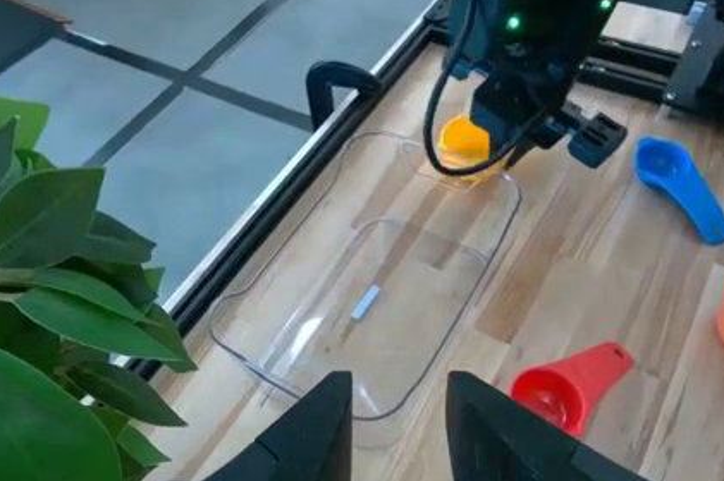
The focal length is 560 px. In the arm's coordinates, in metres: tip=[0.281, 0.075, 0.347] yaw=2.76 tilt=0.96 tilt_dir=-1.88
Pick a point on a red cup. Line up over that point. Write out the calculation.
Red cup: pixel (559, 389)
Where the gripper would land: below the image
Gap right in the image ≈ 0.124 m
Gap up in the image ≈ 0.160 m
Image right, in the arm's axes = (cos(yaw), sin(yaw)) = (cos(2.76), sin(2.76)) = (-0.928, 0.372)
Image up, in the arm's axes = (-sin(yaw), cos(yaw)) = (-0.372, -0.928)
Move = gap right × image right + gap up × image up = 0.124 × (-0.928, 0.372) + 0.160 × (-0.372, -0.928) = (-0.175, -0.102) m
Goal = tip + move = (0.281, 0.075) + (-0.175, -0.102) = (0.106, -0.027) m
Distance to move = √((-0.175)² + (-0.102)²) = 0.203 m
Already lined up (within 0.02 m)? 0.203 ≥ 0.02, so no
